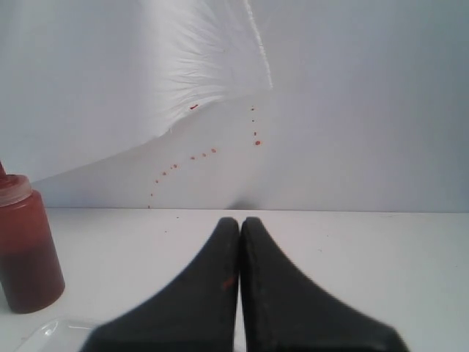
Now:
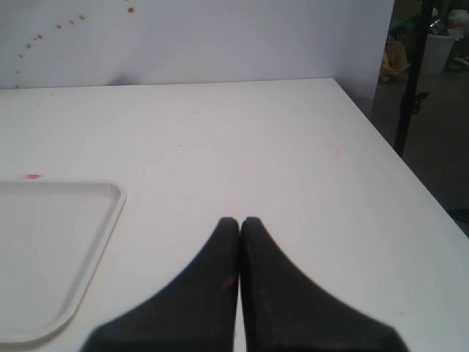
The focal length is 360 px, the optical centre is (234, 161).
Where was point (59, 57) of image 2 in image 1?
[189, 183]
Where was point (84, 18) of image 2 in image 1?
[215, 151]
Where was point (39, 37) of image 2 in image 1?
[175, 166]
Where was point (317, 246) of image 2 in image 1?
out of view
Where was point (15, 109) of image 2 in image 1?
[146, 233]
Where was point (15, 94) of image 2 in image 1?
[147, 216]
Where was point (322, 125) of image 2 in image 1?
out of view
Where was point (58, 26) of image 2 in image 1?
[192, 158]
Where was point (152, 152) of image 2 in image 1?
hidden
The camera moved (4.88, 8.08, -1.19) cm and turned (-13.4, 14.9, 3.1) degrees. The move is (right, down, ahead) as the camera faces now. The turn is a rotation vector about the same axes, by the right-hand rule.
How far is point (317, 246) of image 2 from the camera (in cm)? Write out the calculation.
In image 1: out of view, so can't triangulate
Depth by eye: about 35.4 cm
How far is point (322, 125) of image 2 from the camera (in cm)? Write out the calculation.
In image 1: out of view, so can't triangulate
Depth by eye: about 56.5 cm
